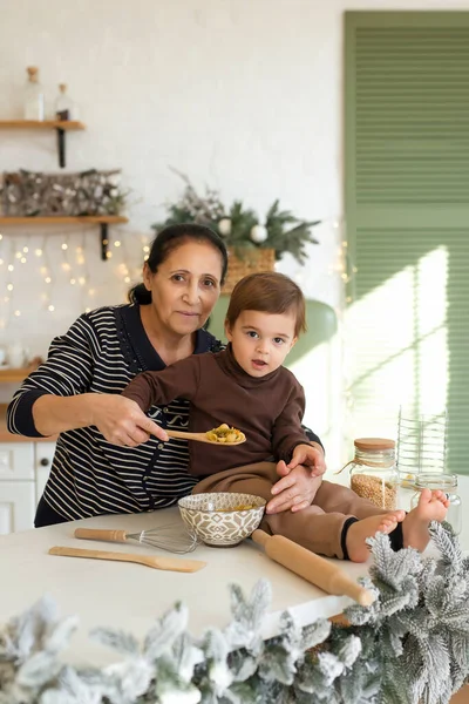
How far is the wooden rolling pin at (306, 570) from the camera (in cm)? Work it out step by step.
Opposite edges: (253, 532), (371, 603)
True span ≈ 20.1 cm
Apparent span = √((371 − 253)² + (603 − 532)²) = 138 px
Focal length ≈ 810 px
Distance from the camera = focal length × true span ÷ apparent span = 810 × 20.1 ÷ 138 = 118.0 cm
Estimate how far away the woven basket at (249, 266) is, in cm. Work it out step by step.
Opposite edges: (227, 269), (274, 269)
True span ≈ 19.6 cm
Apparent span = 274 − 227 = 47 px
Distance from the camera = focal length × true span ÷ apparent span = 810 × 19.6 ÷ 47 = 337.8 cm
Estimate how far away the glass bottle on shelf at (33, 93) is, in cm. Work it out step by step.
Opposite edges: (34, 66), (34, 120)
True span ≈ 23.8 cm
Apparent span = 120 − 66 = 54 px
Distance from the camera = focal length × true span ÷ apparent span = 810 × 23.8 ÷ 54 = 357.0 cm
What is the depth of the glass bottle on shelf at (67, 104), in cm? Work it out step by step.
Opposite edges: (65, 83), (66, 120)
True span ≈ 16.1 cm
Apparent span = √((66 − 65)² + (120 − 83)²) = 37 px
Distance from the camera = focal length × true span ÷ apparent span = 810 × 16.1 ÷ 37 = 352.5 cm
